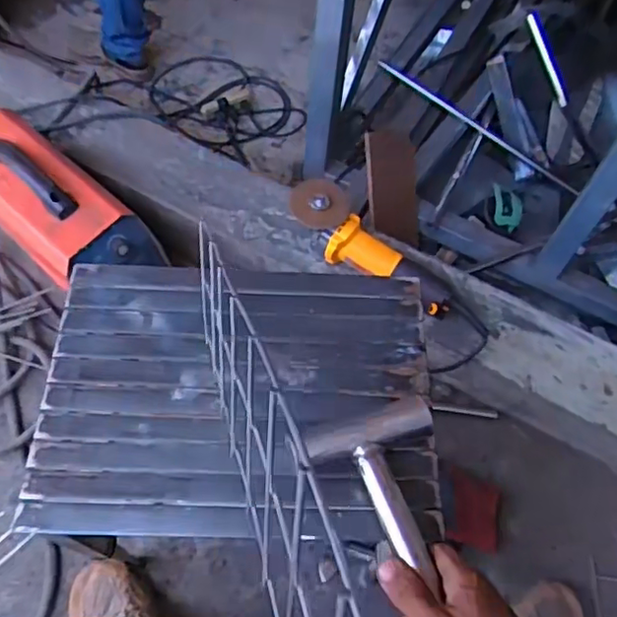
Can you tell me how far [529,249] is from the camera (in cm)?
125.7

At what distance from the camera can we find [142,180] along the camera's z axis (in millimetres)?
1050

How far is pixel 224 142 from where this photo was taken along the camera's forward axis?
1.597 metres

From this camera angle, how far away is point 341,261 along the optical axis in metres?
0.936

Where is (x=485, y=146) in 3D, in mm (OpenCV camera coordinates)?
(457, -419, 1572)

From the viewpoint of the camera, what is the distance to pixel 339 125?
143.2 cm

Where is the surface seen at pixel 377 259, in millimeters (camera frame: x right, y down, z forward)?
(103, -73, 904)

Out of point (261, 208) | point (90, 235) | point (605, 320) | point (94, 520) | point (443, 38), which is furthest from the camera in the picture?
point (443, 38)

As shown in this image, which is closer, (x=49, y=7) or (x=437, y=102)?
(x=437, y=102)

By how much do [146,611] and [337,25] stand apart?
95.6 centimetres

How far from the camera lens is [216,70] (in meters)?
1.748

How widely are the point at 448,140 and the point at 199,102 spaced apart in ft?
2.246

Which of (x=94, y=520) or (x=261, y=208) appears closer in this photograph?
(x=94, y=520)

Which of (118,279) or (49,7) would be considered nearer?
(118,279)

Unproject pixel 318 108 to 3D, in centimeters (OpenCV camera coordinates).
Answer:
(2.0, -38.7, 117.8)

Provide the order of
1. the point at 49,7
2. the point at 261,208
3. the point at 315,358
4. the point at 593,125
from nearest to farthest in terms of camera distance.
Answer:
the point at 315,358
the point at 261,208
the point at 593,125
the point at 49,7

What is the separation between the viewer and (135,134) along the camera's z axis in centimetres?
110.0

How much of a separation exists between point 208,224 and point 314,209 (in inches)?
7.46

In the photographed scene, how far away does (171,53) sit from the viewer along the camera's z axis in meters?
1.781

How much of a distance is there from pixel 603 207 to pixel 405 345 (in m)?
0.640

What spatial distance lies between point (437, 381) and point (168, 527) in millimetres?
578

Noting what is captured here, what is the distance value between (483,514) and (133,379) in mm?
544

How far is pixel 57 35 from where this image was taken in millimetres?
1815
